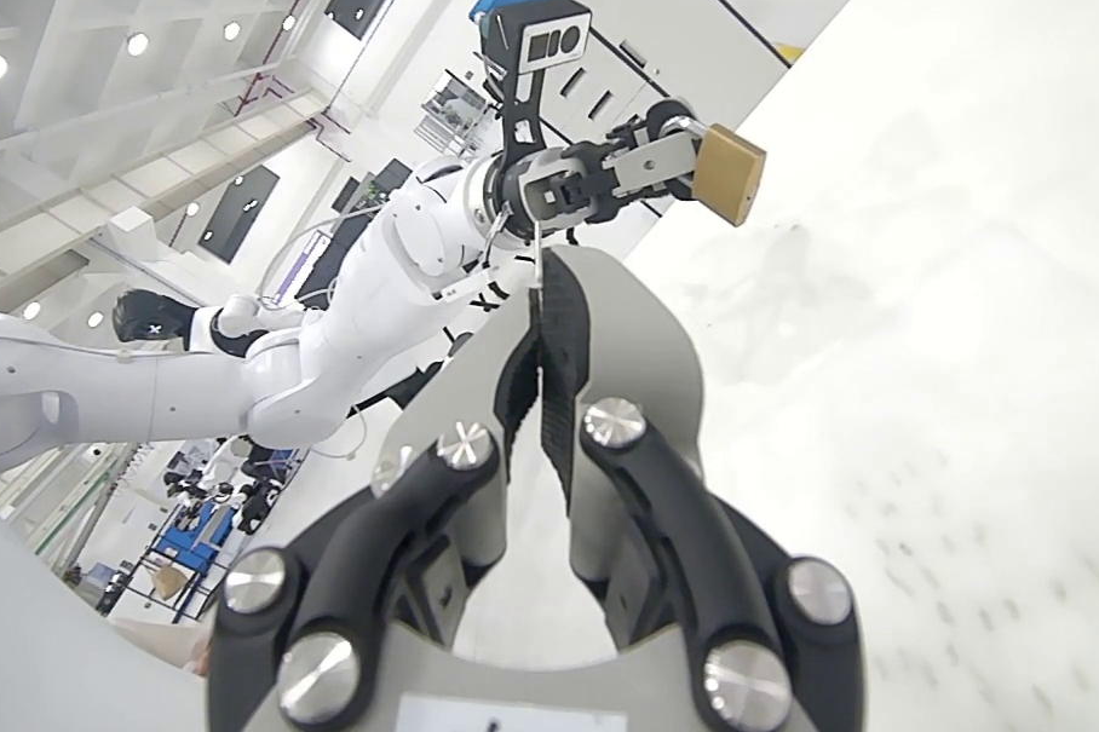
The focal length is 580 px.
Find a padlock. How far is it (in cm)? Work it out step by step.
Location: (730, 173)
Edges: (711, 209), (741, 138)
Size in the image = sqrt((741 - 711)**2 + (209 - 138)**2) = 77 px
Actual size ~ 3.9 cm
Distance = focal length * actual size / size in the image = 580 * 3.9 / 77 = 29.4 cm
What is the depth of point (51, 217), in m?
4.79
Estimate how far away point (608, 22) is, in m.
2.14
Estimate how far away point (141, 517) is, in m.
4.66
